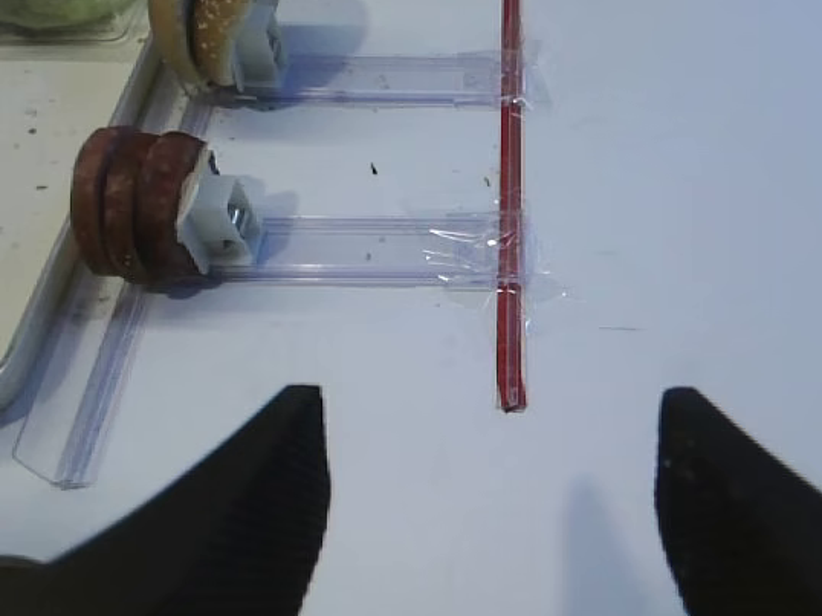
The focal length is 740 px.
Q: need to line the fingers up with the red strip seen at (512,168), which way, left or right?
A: right
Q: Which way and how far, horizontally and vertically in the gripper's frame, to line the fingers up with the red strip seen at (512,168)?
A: 0.5 in to the right, 1.3 in down
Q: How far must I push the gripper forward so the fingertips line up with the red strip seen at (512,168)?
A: ~10.3 in
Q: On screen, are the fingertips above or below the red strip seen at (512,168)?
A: below
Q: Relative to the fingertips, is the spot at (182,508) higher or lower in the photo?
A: lower
